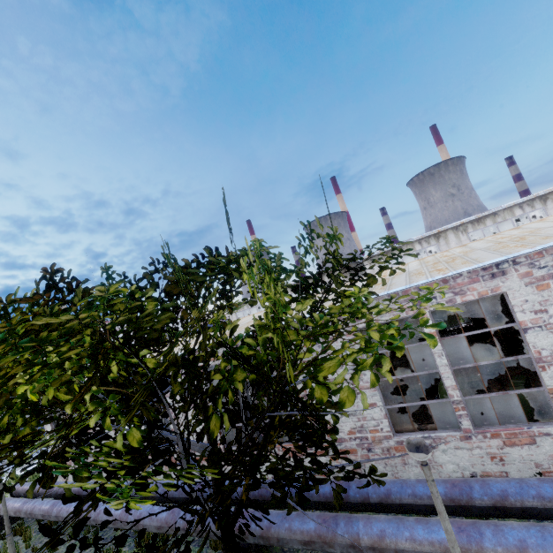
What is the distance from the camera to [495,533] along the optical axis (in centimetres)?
434

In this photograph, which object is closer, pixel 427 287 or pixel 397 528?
pixel 427 287

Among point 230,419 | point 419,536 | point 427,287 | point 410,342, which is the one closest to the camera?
point 427,287

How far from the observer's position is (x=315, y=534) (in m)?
5.52

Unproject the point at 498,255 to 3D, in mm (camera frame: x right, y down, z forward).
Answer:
(5573, -518, 7116)

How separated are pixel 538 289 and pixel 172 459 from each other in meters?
13.9

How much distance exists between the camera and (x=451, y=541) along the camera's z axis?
3401 millimetres

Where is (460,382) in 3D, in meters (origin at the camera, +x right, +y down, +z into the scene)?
(5.28, 3.03, 8.15)

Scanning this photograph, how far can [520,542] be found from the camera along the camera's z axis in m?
4.14

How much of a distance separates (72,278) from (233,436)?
40.7 ft

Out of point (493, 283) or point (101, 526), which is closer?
point (101, 526)

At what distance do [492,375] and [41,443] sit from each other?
592 inches

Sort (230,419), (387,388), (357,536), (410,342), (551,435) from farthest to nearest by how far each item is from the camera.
(410,342), (387,388), (551,435), (357,536), (230,419)

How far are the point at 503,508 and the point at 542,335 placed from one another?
3.72 m

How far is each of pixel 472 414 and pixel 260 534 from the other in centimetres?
617

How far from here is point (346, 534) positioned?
526 cm

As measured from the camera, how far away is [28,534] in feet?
36.0

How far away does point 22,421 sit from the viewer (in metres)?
3.04

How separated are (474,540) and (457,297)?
4739mm

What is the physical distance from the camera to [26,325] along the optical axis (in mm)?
2494

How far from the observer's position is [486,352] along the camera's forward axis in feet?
49.4

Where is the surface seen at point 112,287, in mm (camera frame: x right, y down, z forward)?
(-1136, 77, 1953)

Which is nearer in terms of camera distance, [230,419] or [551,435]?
[230,419]
